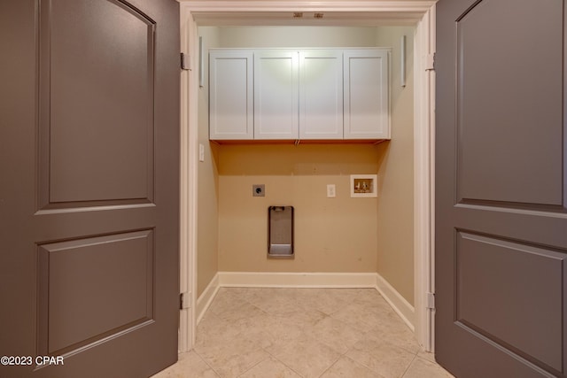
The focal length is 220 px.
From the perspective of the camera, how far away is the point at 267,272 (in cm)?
231

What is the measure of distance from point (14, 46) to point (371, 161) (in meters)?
2.42

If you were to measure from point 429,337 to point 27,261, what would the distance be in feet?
6.63

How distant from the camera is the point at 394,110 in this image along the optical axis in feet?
6.27

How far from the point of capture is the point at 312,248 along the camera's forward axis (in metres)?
2.32

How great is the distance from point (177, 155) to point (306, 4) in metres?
1.14

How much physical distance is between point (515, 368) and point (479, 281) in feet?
1.11

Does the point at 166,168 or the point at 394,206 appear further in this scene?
the point at 394,206

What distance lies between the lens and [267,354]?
1326mm

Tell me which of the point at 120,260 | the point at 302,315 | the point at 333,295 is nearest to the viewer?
the point at 120,260

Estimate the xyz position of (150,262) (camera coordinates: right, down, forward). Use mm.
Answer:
(-700, 386, 1167)

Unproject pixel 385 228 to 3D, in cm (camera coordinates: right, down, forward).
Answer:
(96, 37, 208)

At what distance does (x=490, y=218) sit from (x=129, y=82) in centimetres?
183

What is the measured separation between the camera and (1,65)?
2.71ft

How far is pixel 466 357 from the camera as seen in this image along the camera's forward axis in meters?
1.12

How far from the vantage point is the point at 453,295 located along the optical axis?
1187mm

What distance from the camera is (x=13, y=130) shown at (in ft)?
2.75

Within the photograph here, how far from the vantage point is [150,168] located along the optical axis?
1.16m

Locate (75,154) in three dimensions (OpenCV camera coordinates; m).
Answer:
(-0.90, -0.15, 0.96)

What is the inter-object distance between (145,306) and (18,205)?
69 centimetres

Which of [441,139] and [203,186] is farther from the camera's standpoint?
[203,186]

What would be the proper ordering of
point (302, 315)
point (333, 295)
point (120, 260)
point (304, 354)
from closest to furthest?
point (120, 260) < point (304, 354) < point (302, 315) < point (333, 295)
